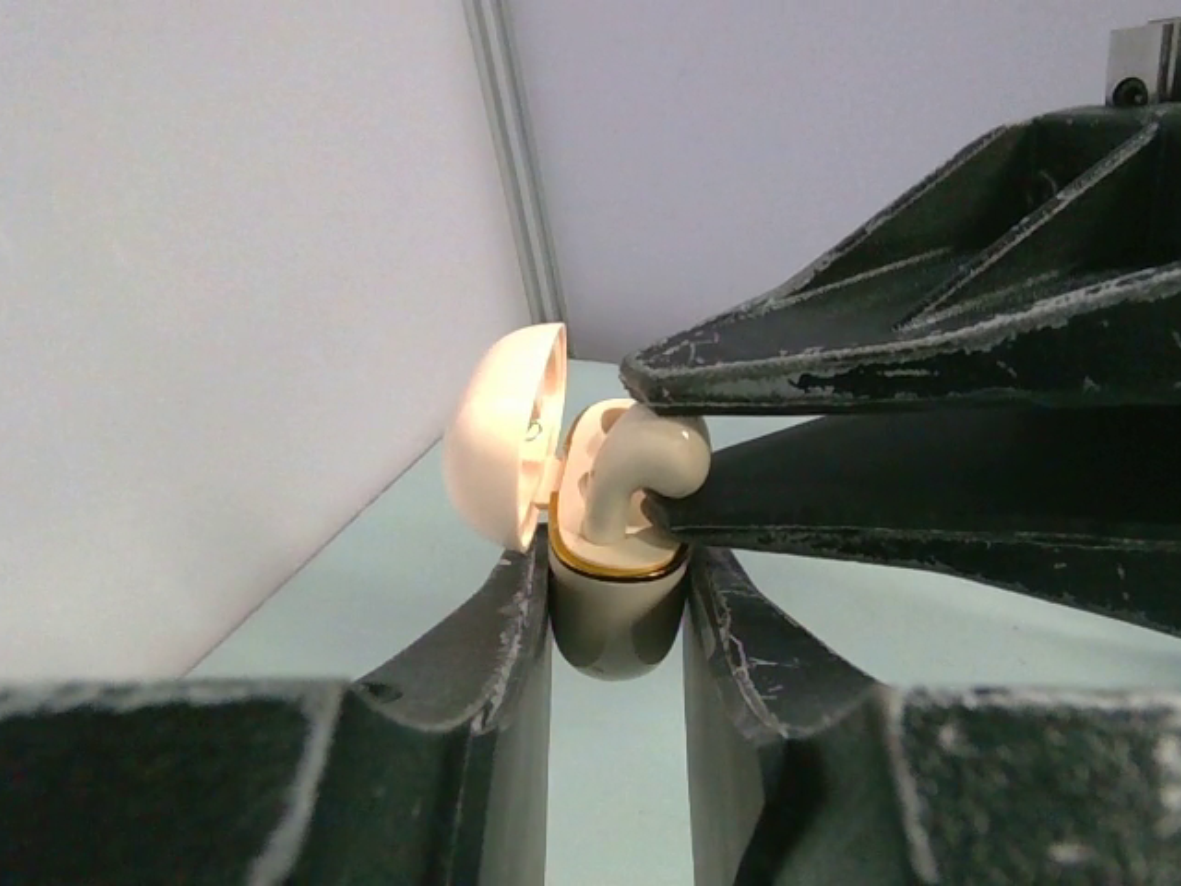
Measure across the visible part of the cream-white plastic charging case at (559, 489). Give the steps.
Actual size ≈ 4.1 cm
Opposite edges: (454, 418), (683, 574)
Size in pixels = √((683 − 454)² + (574 − 418)²) = 277 px
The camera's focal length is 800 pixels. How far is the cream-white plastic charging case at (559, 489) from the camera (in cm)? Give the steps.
Depth = focal length × actual size / size in pixels = 800 × 4.1 / 277 = 11.8 cm
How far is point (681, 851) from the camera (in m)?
0.420
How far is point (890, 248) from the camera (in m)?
0.119
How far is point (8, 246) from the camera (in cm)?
44.6
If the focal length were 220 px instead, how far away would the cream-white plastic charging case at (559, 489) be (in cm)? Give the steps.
Depth = focal length × actual size / size in pixels = 220 × 4.1 / 277 = 3.3 cm
